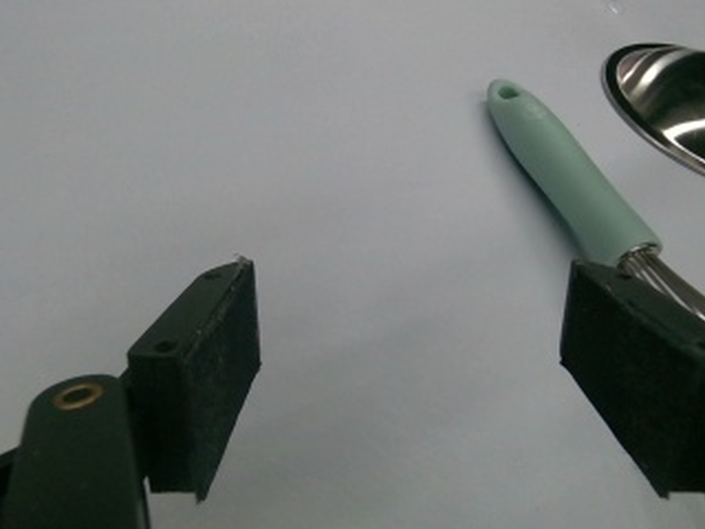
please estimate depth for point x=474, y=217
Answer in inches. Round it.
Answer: The depth is 8 in.
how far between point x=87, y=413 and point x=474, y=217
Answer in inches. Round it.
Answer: Close to 7 in.
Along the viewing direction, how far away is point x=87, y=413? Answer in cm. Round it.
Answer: Close to 6 cm.
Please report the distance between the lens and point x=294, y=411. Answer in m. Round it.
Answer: Approximately 0.15 m.
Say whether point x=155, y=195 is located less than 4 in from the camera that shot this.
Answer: no
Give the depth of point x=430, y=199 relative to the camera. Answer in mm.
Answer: That's 210 mm.
